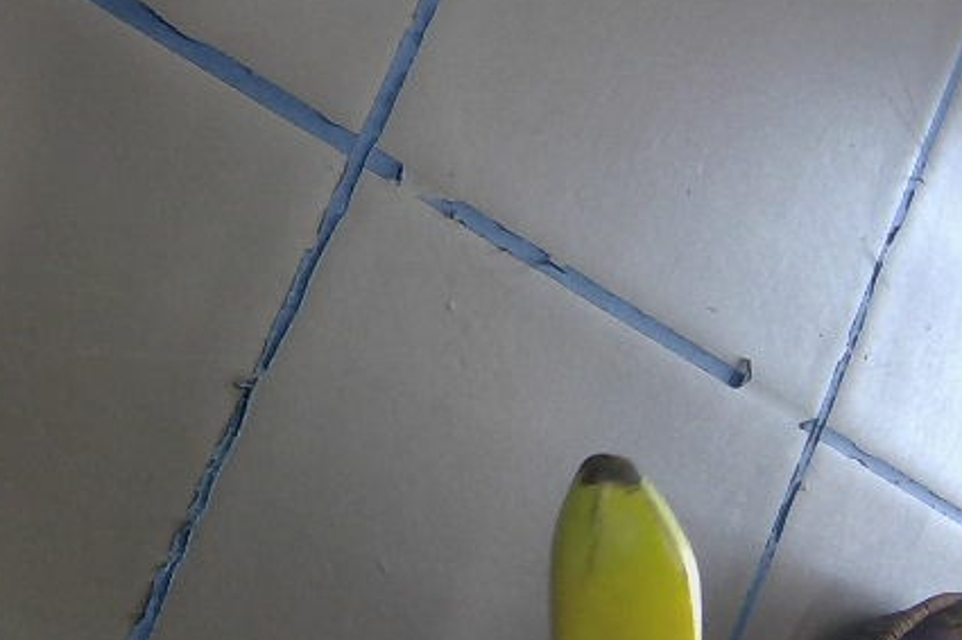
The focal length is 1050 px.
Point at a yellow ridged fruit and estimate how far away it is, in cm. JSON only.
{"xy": [625, 566], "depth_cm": 23.9}
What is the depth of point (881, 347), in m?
0.69
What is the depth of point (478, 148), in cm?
48.6
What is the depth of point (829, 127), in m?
0.63
